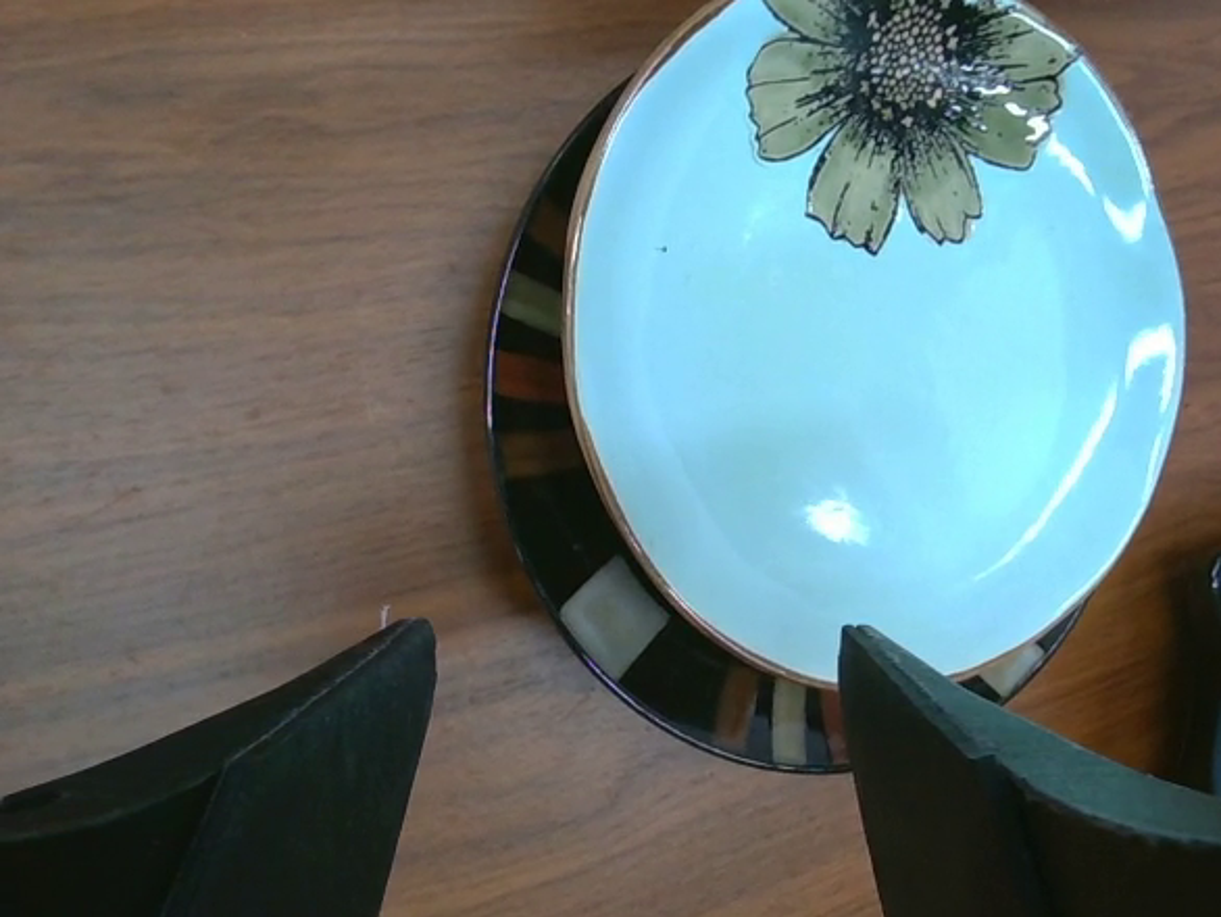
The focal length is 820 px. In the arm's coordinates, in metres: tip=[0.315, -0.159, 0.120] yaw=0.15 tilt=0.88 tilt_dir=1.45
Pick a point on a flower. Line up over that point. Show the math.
Flower: pixel (919, 84)
Going straight down, the gripper lands at: (563, 598)
Error right in the image ≈ 0.095 m
Error up in the image ≈ 0.142 m
Image right, in the arm's axes = (cos(yaw), sin(yaw)) = (cos(0.15), sin(0.15)) = (0.989, 0.149)
Image up, in the arm's axes = (-sin(yaw), cos(yaw)) = (-0.149, 0.989)
Move = error right · image right + error up · image up = 0.095 · (0.989, 0.149) + 0.142 · (-0.149, 0.989) = (0.073, 0.155) m
New position = tip + move = (0.315, -0.159) + (0.073, 0.155) = (0.388, -0.004) m
Length of the move = √(0.073² + 0.155²) = 0.171 m
Lined up to begin with (within 0.02 m)? 0.171 ≥ 0.02, so no
